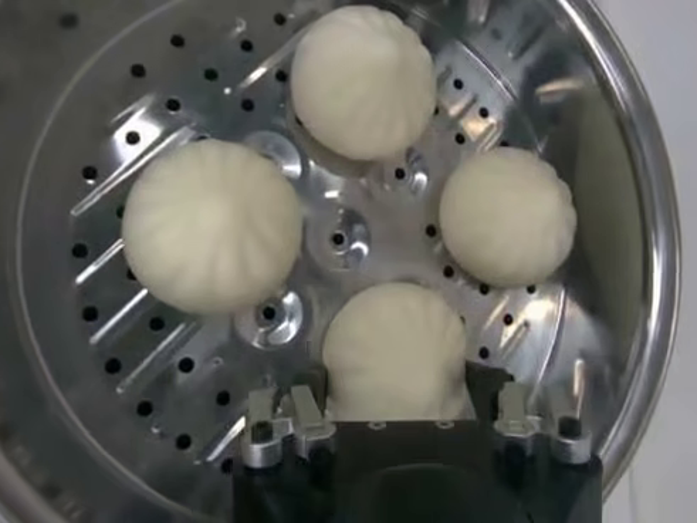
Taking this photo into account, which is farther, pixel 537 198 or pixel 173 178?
pixel 537 198

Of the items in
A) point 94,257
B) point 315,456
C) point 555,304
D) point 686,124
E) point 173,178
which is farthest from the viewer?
point 686,124

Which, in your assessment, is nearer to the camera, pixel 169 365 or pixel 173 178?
pixel 173 178

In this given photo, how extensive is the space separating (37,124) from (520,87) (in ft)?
0.79

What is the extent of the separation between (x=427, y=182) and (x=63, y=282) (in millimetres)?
183

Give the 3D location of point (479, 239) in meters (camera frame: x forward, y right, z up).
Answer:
(0.226, 0.064, 0.011)

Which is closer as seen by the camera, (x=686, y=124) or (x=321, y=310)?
(x=321, y=310)

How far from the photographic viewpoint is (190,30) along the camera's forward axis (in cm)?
24.1

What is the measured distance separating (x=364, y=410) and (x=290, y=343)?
0.158 feet

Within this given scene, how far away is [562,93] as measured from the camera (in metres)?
0.24

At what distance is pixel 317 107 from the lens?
0.22 metres

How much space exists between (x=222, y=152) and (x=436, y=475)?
145mm

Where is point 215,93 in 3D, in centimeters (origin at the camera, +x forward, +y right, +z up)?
(24.1, -6.7, 8.4)

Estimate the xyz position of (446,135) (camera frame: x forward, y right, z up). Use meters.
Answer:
(0.267, 0.057, 0.072)

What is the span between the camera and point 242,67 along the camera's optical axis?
24.6cm

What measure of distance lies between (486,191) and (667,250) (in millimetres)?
86

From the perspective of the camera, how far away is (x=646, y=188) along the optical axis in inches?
8.32

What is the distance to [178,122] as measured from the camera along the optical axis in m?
0.23

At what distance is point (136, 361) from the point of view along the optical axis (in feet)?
0.70

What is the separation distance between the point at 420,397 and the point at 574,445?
0.09 m

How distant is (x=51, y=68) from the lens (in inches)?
8.07

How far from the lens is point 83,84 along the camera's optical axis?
0.730 ft

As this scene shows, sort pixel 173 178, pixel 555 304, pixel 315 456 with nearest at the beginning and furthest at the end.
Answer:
pixel 315 456
pixel 173 178
pixel 555 304
